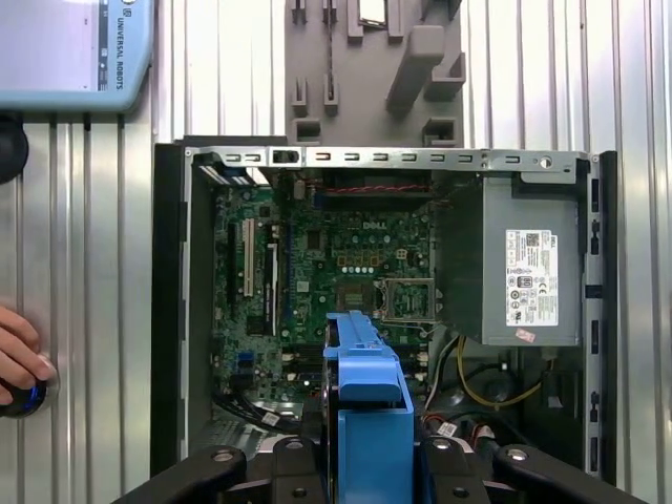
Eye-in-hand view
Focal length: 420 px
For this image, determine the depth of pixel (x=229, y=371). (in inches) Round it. The camera is 18 in from pixel (x=229, y=371).
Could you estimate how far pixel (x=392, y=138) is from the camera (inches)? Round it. 19 in, roughly.
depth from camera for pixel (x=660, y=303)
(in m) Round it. Estimated at 0.50 m.
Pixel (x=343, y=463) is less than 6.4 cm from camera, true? no
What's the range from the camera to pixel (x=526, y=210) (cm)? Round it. That's 33 cm.
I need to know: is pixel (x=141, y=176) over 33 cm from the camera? yes
